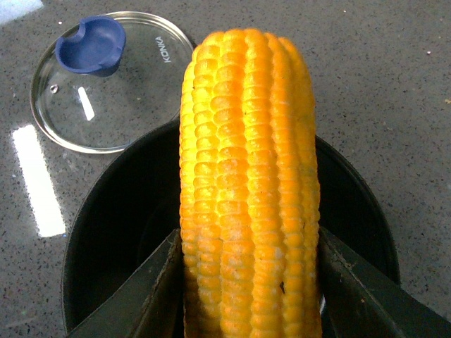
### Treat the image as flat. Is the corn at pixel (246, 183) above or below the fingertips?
above

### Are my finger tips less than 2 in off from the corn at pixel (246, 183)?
yes

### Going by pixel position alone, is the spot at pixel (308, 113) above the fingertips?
yes

